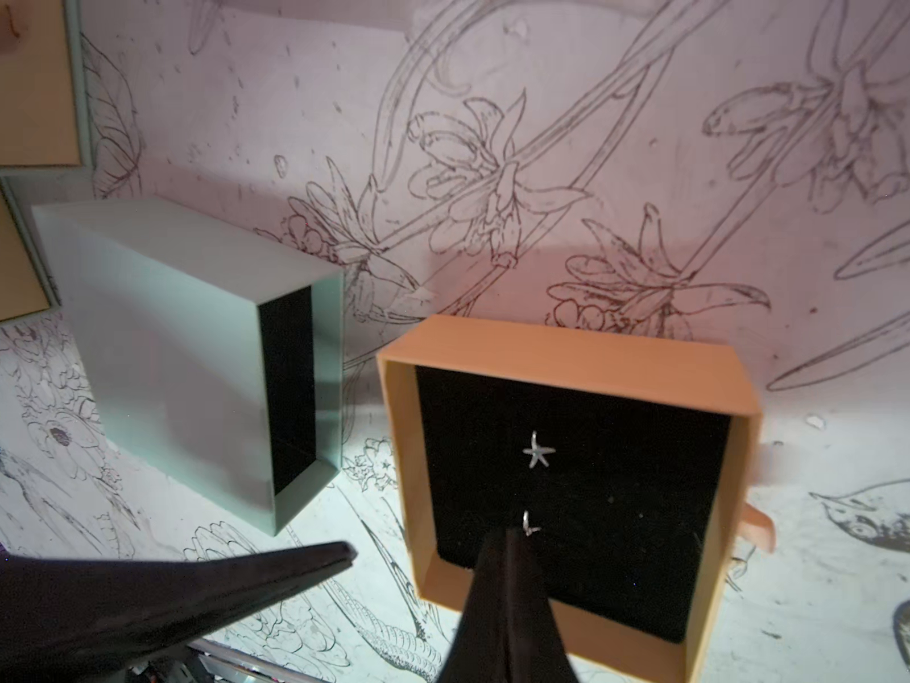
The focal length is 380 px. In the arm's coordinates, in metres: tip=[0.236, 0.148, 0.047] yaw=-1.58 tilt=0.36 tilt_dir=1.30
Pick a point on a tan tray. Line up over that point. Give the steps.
Tan tray: pixel (559, 356)
Going straight down, the gripper lands at: (532, 489)
Offset right in the picture ≈ 0.006 m
Offset up in the picture ≈ 0.042 m
Picture right, in the arm's axes = (cos(yaw), sin(yaw)) = (cos(-1.58), sin(-1.58)) = (-0.009, -1.000)
Picture up, in the arm's axes = (-sin(yaw), cos(yaw)) = (1.000, -0.009)
Move = offset right × picture right + offset up × picture up = 0.006 × (-0.009, -1.000) + 0.042 × (1.000, -0.009) = (0.042, -0.006) m
New position = tip + move = (0.236, 0.148) + (0.042, -0.006) = (0.278, 0.142) m
Length of the move = √(0.042² + (-0.006)²) = 0.042 m
Already lined up (within 0.02 m)? 0.042 ≥ 0.02, so no
